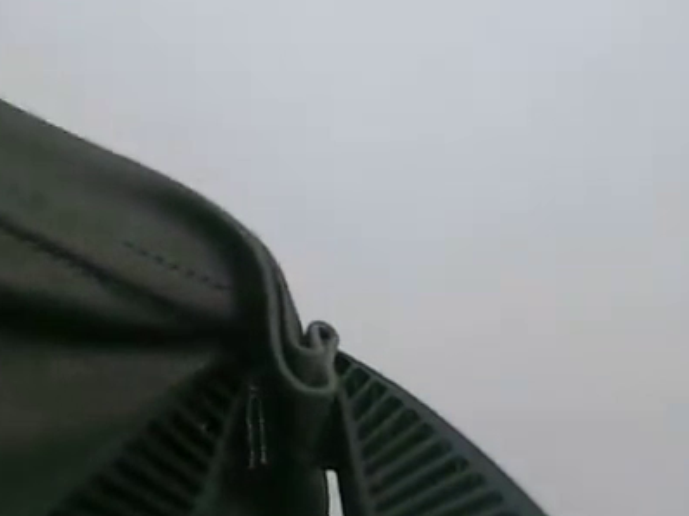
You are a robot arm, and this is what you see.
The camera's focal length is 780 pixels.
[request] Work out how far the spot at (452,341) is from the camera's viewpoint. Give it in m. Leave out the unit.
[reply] 0.305
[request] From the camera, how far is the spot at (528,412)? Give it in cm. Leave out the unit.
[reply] 31.1
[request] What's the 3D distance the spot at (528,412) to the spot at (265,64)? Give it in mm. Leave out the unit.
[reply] 168
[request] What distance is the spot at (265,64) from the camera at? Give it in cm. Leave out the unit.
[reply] 28.4
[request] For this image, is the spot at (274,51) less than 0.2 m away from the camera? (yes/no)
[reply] No.
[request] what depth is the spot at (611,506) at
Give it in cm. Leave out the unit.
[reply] 31.8
